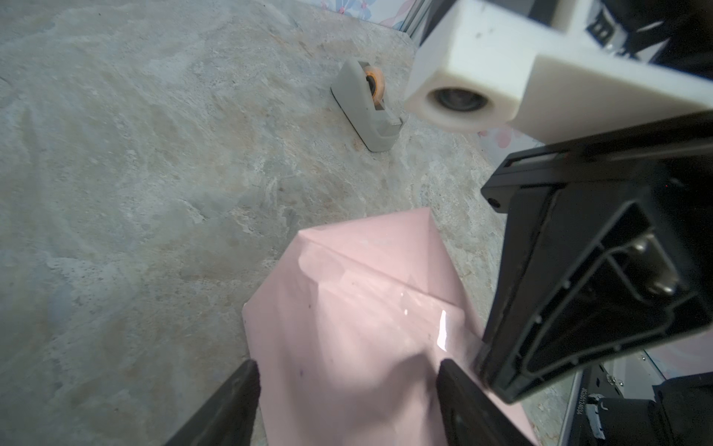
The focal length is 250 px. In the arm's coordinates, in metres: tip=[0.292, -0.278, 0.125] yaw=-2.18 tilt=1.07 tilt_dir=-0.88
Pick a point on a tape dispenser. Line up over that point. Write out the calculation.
Tape dispenser: at (367, 108)
Going straight down, the gripper lands at: (348, 373)
Gap right in the image ≈ 0.070 m
Gap up in the image ≈ 0.299 m
Image right, in the arm's axes = (cos(yaw), sin(yaw)) = (cos(-2.18), sin(-2.18)) = (-0.572, -0.820)
Image up, in the arm's axes = (-sin(yaw), cos(yaw)) = (0.820, -0.572)
Move = gap right · image right + gap up · image up = 0.070 · (-0.572, -0.820) + 0.299 · (0.820, -0.572) = (0.205, -0.228) m
Target = tip + move = (0.292, -0.278) + (0.205, -0.228) = (0.497, -0.506) m
Length of the move = √(0.205² + (-0.228)²) = 0.307 m
Lined up before the move (within 0.02 m)? 0.307 ≥ 0.02, so no
